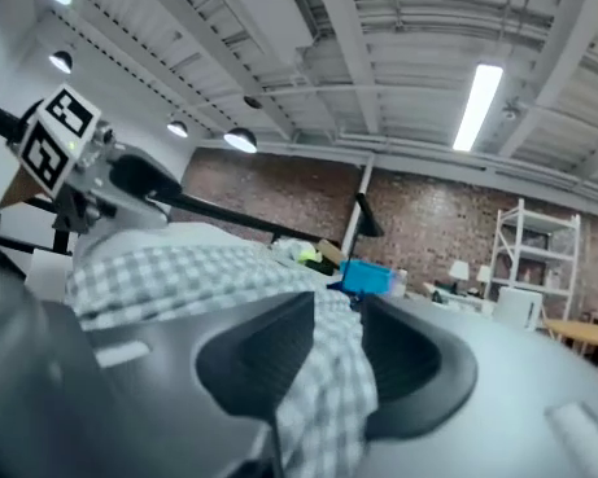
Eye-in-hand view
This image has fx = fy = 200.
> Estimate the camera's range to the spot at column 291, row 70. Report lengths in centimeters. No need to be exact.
~211 cm.
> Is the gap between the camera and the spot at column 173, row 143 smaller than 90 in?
No.
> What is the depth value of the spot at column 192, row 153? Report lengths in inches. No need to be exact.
~222 in.
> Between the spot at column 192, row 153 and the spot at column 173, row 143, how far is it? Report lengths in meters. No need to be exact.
~0.73 m.
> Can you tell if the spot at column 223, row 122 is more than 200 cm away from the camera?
Yes.
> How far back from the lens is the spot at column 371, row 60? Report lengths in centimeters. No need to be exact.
~148 cm.
